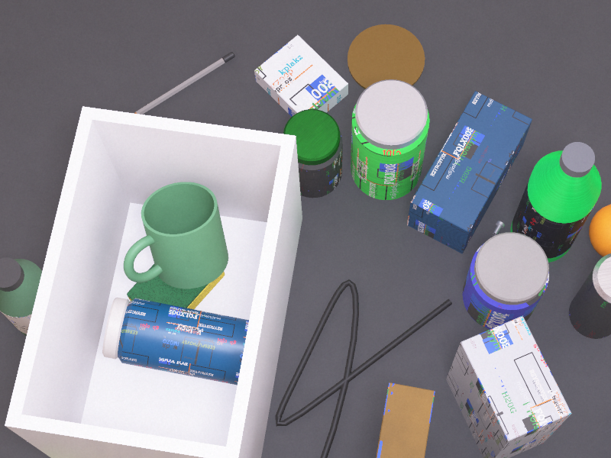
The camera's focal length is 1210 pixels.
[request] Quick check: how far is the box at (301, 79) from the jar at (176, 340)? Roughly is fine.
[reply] 0.3 m
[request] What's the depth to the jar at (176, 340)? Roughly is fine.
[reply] 1.2 m
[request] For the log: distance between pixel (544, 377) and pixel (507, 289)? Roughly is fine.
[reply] 0.1 m
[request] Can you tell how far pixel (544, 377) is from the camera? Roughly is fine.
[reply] 1.1 m
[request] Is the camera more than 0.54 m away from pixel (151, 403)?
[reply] yes
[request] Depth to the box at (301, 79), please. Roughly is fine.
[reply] 1.3 m
